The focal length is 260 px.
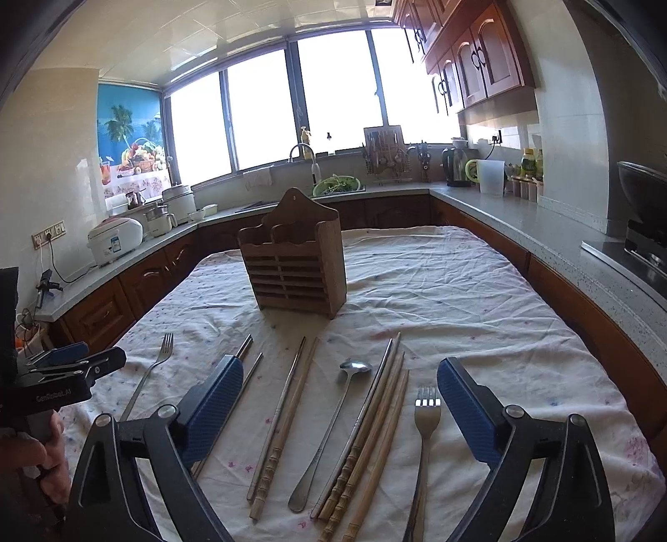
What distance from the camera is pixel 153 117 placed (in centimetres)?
151.7

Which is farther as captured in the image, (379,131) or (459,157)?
(379,131)

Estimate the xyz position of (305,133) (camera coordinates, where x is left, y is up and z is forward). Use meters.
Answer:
(0.245, 1.127, 1.649)

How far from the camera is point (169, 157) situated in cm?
184.4

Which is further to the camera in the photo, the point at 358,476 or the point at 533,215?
the point at 533,215

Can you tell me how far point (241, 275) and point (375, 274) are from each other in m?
0.317

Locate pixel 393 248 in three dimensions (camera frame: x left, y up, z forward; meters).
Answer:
(-0.127, 0.087, 0.588)

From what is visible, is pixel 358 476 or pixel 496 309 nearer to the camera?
pixel 358 476

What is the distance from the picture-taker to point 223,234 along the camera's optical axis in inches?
57.42

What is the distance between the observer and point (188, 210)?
1.623 meters

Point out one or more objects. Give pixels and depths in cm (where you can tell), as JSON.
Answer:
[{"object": "slatted wooden utensil holder", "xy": [294, 267], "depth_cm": 35.4}, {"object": "wok", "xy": [644, 188]}, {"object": "steel spoon", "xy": [334, 421], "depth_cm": 21.1}, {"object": "kettle", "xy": [457, 167], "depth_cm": 120.4}]

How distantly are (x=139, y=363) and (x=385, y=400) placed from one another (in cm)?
36.9

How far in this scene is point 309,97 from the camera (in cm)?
166.3

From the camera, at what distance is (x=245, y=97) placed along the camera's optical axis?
1679 mm

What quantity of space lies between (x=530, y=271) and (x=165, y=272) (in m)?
1.527

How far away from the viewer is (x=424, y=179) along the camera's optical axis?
1.542 metres

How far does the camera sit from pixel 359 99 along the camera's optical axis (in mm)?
1639

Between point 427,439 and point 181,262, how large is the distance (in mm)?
1517
